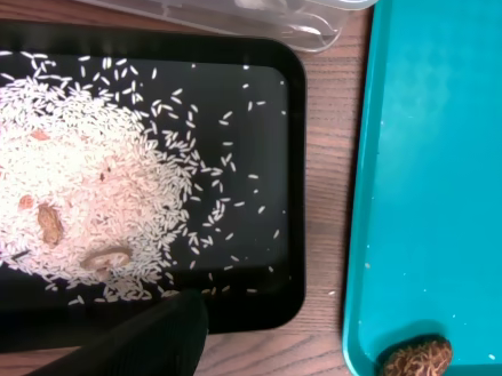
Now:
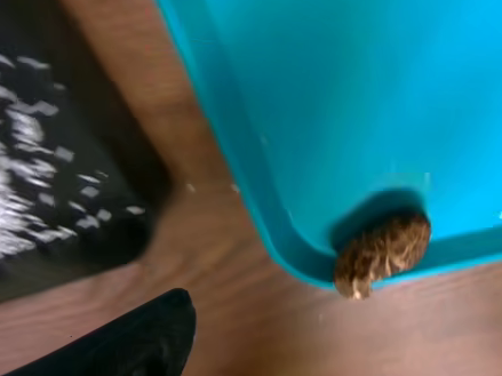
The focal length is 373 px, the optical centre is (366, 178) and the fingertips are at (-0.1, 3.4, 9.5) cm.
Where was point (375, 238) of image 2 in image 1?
[420, 351]
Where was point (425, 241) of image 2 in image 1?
[448, 363]
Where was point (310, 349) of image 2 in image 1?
out of view
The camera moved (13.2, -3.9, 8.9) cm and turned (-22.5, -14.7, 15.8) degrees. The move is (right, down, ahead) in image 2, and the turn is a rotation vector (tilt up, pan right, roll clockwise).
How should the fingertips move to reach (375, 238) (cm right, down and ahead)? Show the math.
In image 1: (420, 351)
Lens distortion: small
With the camera's turn undone = (420, 351) rotated by (22.5, 14.7, -15.8) degrees = (540, 168)
Parallax in x = 540 - 375 = 165 px
Pixels from centre = 540 - 366 = 174 px
Depth = (focal length · move right - pixels from centre · move ahead) / parallax = (373 · 13.2 - 174 · 8.9) / 165 = (4923.6 - 1548.6) / 165 = 3375 / 165 = 20.5 cm
Right of the camera = (x - centre x) · depth / focal length = (375 - 366) · 20.5 / 373 = 0.5 cm
Down from the camera = (y - centre y) · depth / focal length = (238 - 178) · 20.5 / 373 = 3.3 cm
Offset = (right, down, depth) - fingertips = (0.5, 3.3, 20.5) - (-0.1, 3.4, 9.5) = (0.6, -0.1, 11.0) cm
Between the fingers? no
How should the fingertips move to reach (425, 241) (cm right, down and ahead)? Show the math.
In image 1: (448, 363)
Lens distortion: small
With the camera's turn undone = (448, 363) rotated by (22.5, 14.7, -15.8) degrees = (572, 172)
Parallax in x = 572 - 425 = 147 px
Pixels from centre = 572 - 366 = 206 px
Depth = (focal length · move right - pixels from centre · move ahead) / parallax = (373 · 13.2 - 206 · 8.9) / 147 = (4923.6 - 1833.4) / 147 = 3090.2 / 147 = 21.0 cm
Right of the camera = (x - centre x) · depth / focal length = (425 - 366) · 21.0 / 373 = 3.3 cm
Down from the camera = (y - centre y) · depth / focal length = (241 - 178) · 21.0 / 373 = 3.5 cm
Offset = (right, down, depth) - fingertips = (3.3, 3.5, 21.0) - (-0.1, 3.4, 9.5) = (3.4, 0.1, 11.5) cm
Between the fingers? no
